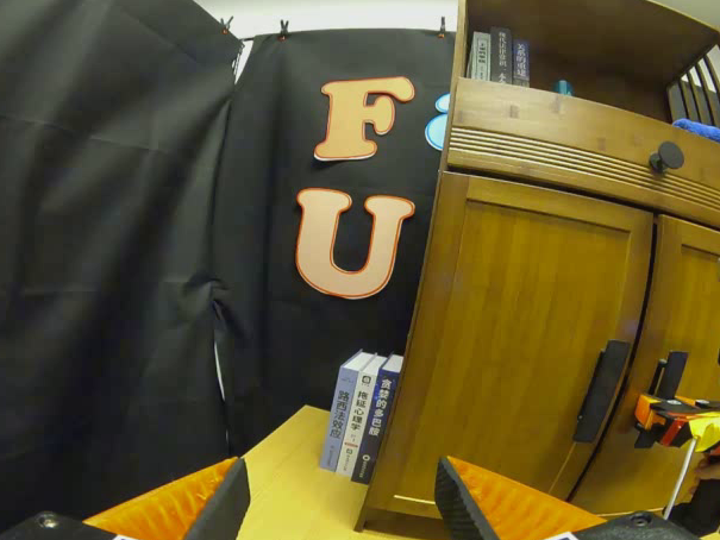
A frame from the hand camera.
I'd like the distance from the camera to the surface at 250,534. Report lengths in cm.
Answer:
43.0
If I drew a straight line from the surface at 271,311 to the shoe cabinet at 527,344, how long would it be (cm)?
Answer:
85.2
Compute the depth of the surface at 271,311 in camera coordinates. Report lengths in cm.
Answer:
112.8
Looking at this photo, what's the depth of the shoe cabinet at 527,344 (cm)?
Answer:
41.8
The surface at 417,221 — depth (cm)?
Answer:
102.1
